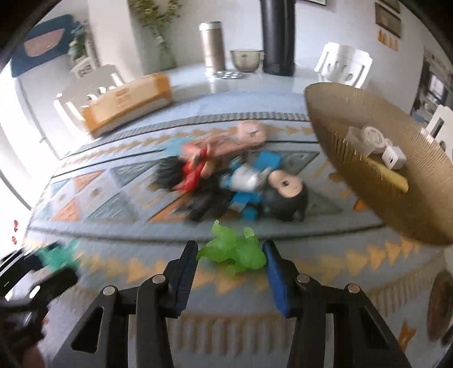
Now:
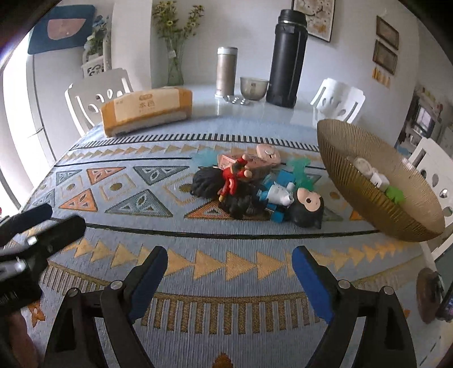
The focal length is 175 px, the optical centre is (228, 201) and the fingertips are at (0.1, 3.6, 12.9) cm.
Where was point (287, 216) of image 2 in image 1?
[261, 213]
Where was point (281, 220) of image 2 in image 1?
[255, 218]
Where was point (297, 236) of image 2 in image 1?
[275, 236]
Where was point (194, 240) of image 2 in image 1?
[155, 248]
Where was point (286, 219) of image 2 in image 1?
[261, 215]
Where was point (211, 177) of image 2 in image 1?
[174, 172]
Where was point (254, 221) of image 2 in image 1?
[222, 221]
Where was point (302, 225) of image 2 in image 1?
[279, 218]
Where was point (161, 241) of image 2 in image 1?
[125, 249]
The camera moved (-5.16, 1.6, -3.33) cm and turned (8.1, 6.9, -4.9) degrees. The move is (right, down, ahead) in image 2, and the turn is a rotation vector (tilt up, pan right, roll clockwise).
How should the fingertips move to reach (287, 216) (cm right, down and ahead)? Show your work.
In image 1: (261, 213)
Lens distortion: small
With the camera's turn undone = (261, 213) rotated by (-8.1, -6.9, 4.9) degrees = (238, 240)
Parallax in x = 238 − 287 = -49 px
Pixels from centre = 238 − 228 = 10 px
Depth = (focal length × move right − pixels from centre × move ahead) / parallax = (175 × (-5.16) − 10 × (-3.33)) / (-49) = (-903 − (-33.3)) / (-49) = -869.7 / (-49) = 17.7 cm
Right of the camera ≈ 6.2 cm
Down from the camera ≈ 1.7 cm
Offset = (right, down, depth) − fingertips = (6.2, 1.7, 17.7) − (0.1, 3.6, 12.9) = (6.1, -1.9, 4.8) cm
Between the fingers? no
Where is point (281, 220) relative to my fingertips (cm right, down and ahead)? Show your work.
In image 1: (255, 218)
Lens distortion: small
With the camera's turn undone = (255, 218) rotated by (-8.1, -6.9, 4.9) degrees = (231, 245)
Parallax in x = 231 − 281 = -50 px
Pixels from centre = 231 − 228 = 3 px
Depth = (focal length × move right − pixels from centre × move ahead) / parallax = (175 × (-5.16) − 3 × (-3.33)) / (-50) = (-903 − (-9.99)) / (-50) = -893.01 / (-50) = 17.9 cm
Right of the camera ≈ 5.6 cm
Down from the camera ≈ 2.1 cm
Offset = (right, down, depth) − fingertips = (5.6, 2.1, 17.9) − (0.1, 3.6, 12.9) = (5.5, -1.5, 5.0) cm
Between the fingers? no
